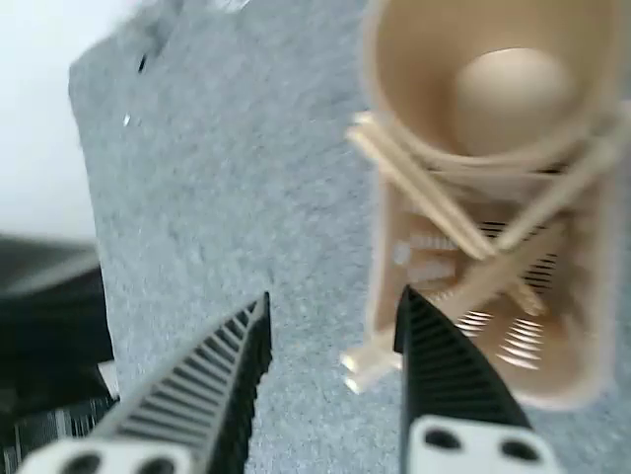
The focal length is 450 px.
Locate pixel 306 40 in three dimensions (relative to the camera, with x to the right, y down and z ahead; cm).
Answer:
(0.1, -16.7, 39.3)

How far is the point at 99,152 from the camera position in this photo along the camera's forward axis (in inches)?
20.44

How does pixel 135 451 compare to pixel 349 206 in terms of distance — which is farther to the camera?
pixel 349 206

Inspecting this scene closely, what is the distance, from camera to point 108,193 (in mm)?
510

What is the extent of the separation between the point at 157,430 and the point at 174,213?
1.306 ft

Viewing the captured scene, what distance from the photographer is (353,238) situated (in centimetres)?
36.6

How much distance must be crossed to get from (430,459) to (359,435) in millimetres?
311

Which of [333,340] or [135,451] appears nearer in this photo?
[135,451]

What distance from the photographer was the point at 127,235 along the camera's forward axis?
49.2cm

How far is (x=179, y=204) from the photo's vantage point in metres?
0.46

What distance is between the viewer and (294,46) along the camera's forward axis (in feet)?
1.31

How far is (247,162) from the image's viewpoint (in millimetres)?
420

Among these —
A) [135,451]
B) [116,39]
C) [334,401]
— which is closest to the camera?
[135,451]

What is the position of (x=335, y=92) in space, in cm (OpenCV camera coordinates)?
(2.6, -11.8, 37.7)

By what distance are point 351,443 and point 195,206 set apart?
0.848 ft

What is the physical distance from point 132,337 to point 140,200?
0.477ft

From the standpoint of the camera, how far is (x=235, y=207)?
1.396 feet

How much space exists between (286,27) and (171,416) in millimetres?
384

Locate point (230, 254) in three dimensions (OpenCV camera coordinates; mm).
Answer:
(-71, 21, 424)

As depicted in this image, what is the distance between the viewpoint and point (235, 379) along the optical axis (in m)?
0.09

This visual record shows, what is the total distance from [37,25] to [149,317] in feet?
1.13

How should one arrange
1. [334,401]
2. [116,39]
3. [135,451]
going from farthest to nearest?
[116,39], [334,401], [135,451]
